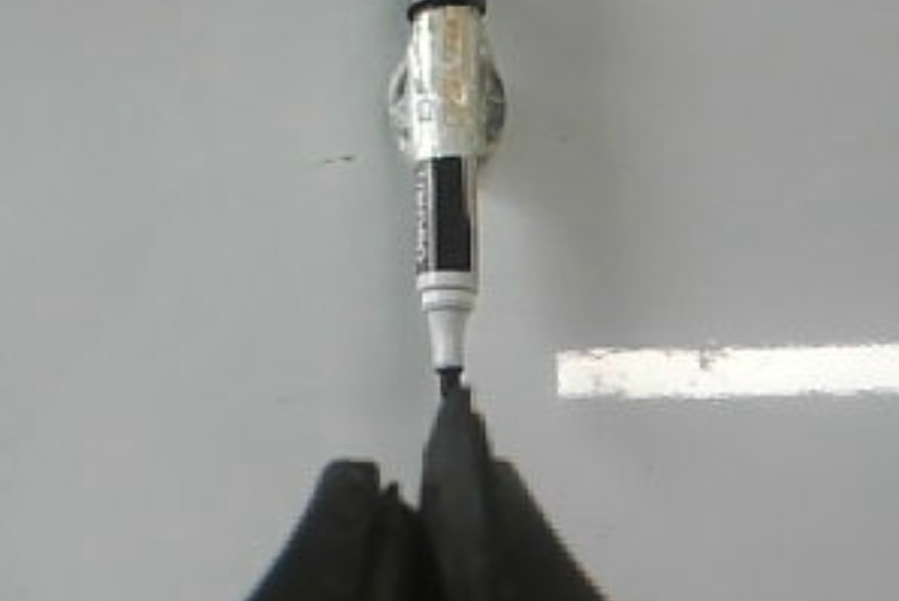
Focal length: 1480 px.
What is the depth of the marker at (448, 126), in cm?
37.7
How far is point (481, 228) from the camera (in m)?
0.377
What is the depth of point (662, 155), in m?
0.379
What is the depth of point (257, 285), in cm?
37.5
